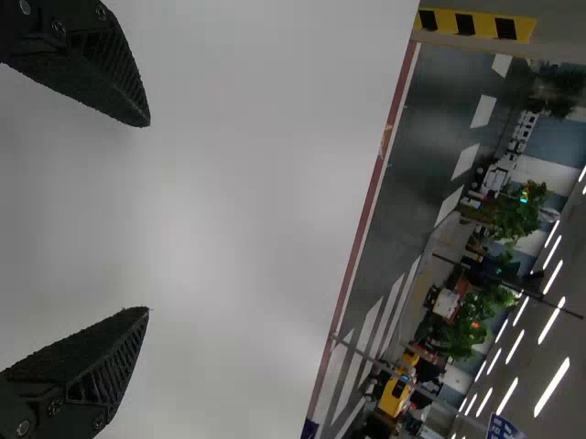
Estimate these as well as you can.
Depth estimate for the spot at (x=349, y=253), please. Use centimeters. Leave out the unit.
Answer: 63.9
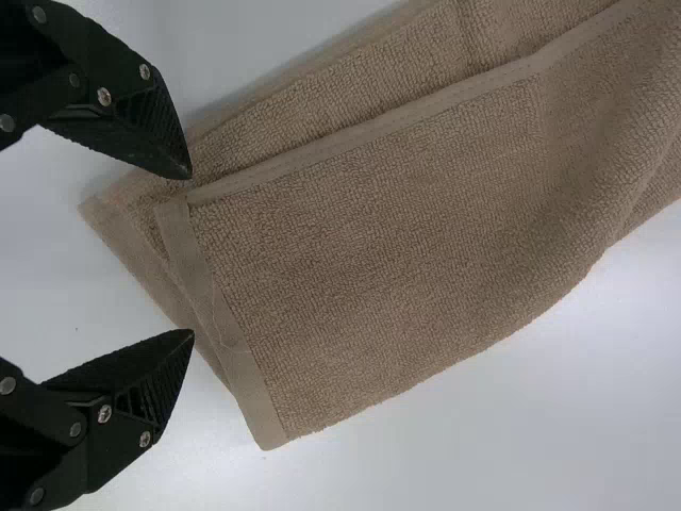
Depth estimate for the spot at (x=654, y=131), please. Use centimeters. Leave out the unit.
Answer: 21.0
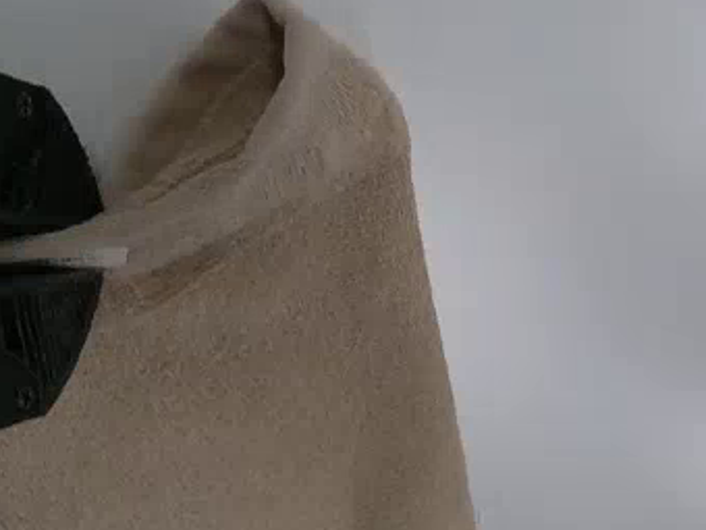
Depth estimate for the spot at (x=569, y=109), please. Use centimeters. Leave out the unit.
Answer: 34.8
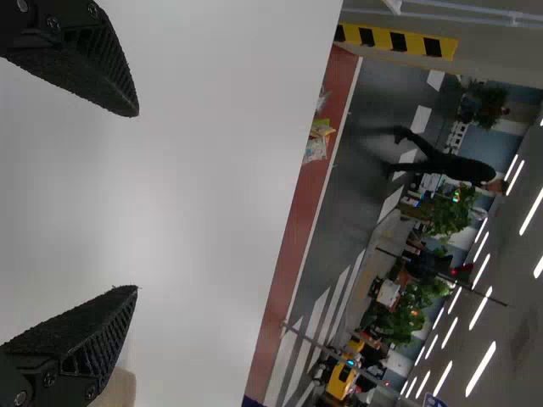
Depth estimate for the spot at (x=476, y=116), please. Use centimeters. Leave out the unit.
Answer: 1244.5
